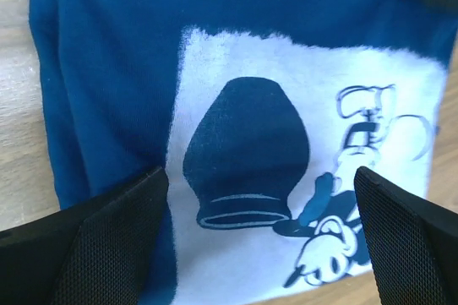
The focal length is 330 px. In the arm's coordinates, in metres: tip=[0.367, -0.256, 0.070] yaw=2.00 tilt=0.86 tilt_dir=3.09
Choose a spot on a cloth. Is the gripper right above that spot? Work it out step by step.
Cloth: pixel (256, 61)
Spot straight below the gripper: (248, 168)
Gap right in the image ~ 0.005 m
Gap up in the image ~ 0.051 m
Image right, in the arm's axes = (cos(yaw), sin(yaw)) = (cos(2.00), sin(2.00)) = (-0.416, 0.909)
Image up, in the arm's axes = (-sin(yaw), cos(yaw)) = (-0.909, -0.416)
Move = gap right * image right + gap up * image up = 0.005 * (-0.416, 0.909) + 0.051 * (-0.909, -0.416) = (-0.048, -0.017) m
Goal = tip + move = (0.367, -0.256) + (-0.048, -0.017) = (0.319, -0.273) m
Distance to move = sqrt((-0.048)**2 + (-0.017)**2) = 0.051 m
Lined up (within 0.02 m)? 0.051 >= 0.02, so no
